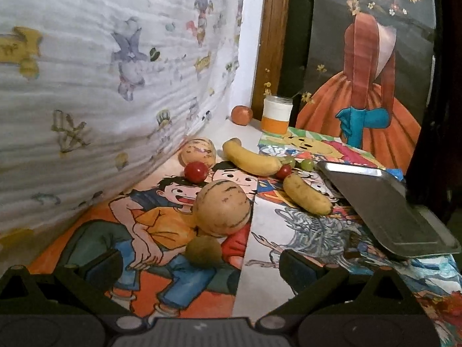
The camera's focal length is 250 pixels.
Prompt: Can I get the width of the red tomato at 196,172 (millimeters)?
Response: 31 millimeters

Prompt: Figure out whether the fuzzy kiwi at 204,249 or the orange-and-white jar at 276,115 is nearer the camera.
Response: The fuzzy kiwi

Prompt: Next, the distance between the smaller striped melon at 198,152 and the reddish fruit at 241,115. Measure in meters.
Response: 0.393 meters

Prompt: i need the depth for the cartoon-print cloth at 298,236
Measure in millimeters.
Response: 239 millimeters

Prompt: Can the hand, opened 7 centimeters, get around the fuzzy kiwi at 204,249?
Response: Yes

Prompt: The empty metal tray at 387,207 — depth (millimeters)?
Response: 328 millimeters

